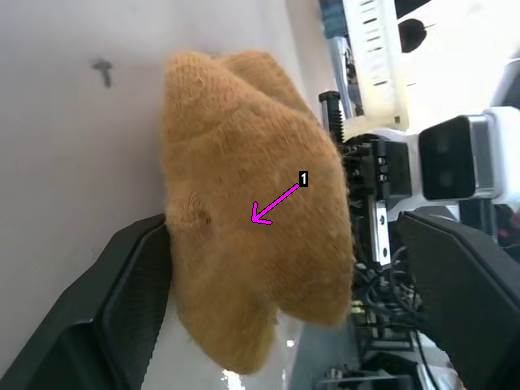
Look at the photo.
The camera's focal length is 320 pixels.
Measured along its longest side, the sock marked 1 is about 89 mm.
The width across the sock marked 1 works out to 47 mm.
